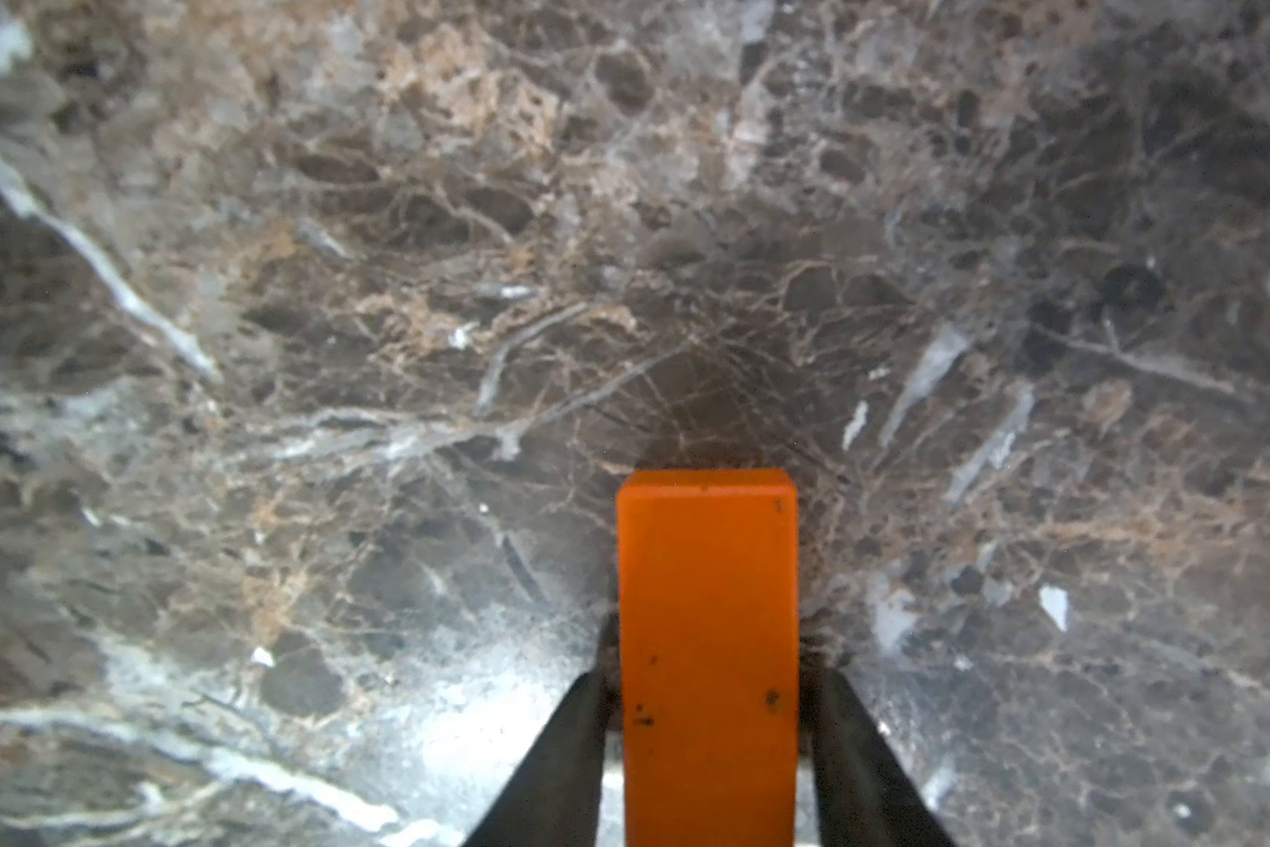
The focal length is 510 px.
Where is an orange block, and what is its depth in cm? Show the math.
Location: (705, 525)
Edges: (621, 659), (797, 658)
Size in the image = sqrt((797 - 621)**2 + (659 - 658)**2) = 176 px
Actual size ~ 2.8 cm
Depth = focal length * actual size / size in the image = 510 * 2.8 / 176 = 8.1 cm
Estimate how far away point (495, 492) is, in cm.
9.4
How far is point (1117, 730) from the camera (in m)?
0.095
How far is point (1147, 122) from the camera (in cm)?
8.6
